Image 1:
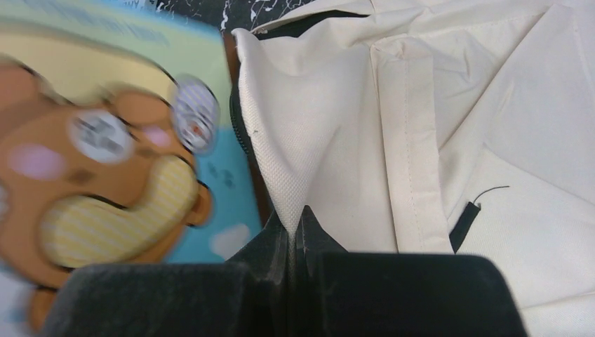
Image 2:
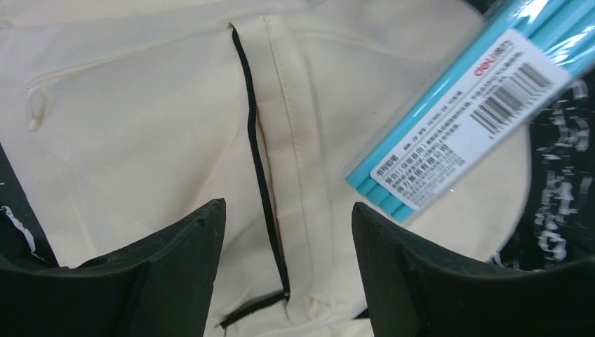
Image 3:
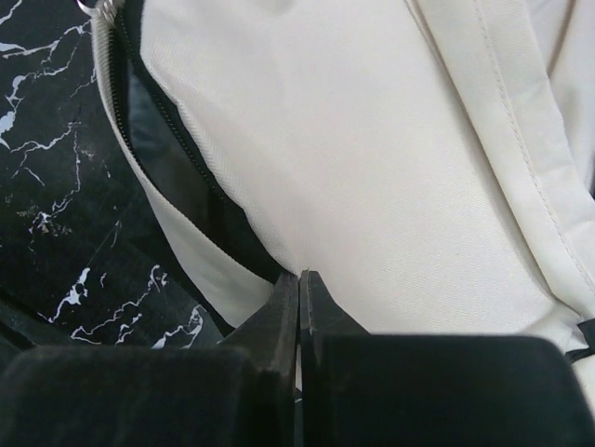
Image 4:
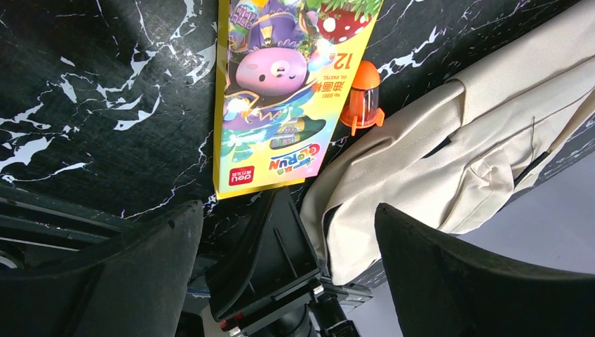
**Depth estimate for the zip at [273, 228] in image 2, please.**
The depth is 16.8 cm.

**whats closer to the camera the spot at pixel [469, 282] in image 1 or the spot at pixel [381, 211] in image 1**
It looks like the spot at pixel [469, 282] in image 1 is nearer.

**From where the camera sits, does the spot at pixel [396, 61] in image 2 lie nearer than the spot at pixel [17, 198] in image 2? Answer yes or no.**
Yes

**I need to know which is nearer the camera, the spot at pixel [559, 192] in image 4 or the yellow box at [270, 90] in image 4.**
the yellow box at [270, 90] in image 4

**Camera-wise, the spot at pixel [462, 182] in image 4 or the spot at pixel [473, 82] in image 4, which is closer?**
That's the spot at pixel [473, 82] in image 4.

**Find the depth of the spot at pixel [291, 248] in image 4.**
Roughly 26.1 cm from the viewpoint.

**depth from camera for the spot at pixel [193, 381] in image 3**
Approximately 3.2 cm.

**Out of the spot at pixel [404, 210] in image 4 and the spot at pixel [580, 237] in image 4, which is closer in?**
Pretty sure it's the spot at pixel [404, 210] in image 4.

